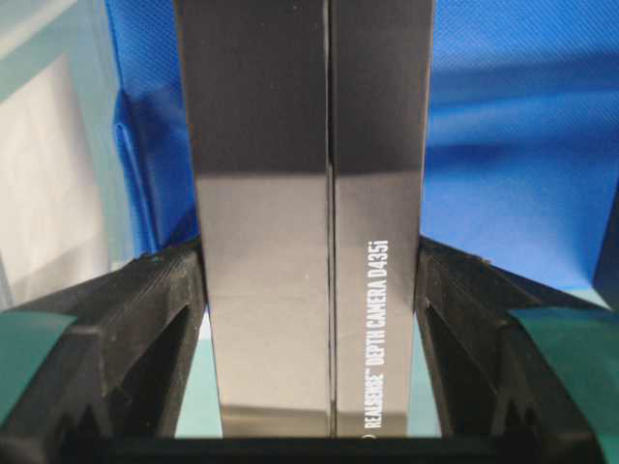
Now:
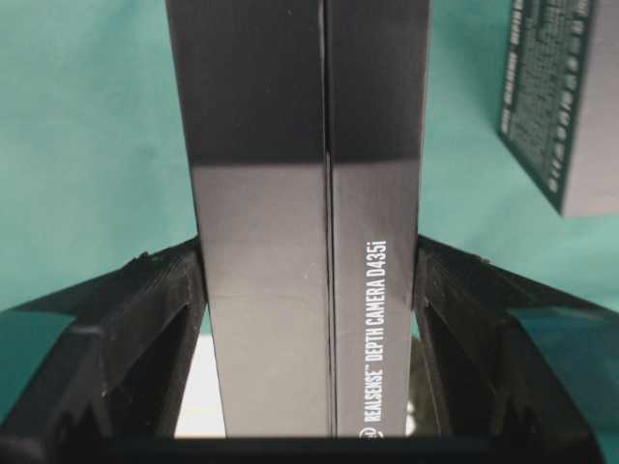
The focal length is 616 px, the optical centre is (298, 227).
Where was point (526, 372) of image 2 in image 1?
on the gripper
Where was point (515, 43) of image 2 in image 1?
out of view
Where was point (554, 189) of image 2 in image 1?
out of view
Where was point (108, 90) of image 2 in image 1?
out of view
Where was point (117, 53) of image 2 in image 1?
out of view
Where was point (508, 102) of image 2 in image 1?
out of view
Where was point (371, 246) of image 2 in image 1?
moved
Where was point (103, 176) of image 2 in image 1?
out of view
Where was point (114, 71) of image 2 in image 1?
out of view
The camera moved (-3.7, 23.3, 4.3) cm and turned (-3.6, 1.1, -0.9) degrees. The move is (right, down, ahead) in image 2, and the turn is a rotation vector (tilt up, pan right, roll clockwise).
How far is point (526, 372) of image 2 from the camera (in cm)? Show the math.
Match in image 1: it moves with the camera, so can't triangulate
Depth ≈ 9.0 cm
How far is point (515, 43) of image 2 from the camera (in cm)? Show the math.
Match in image 1: out of view, so can't triangulate
Depth ≈ 32.0 cm
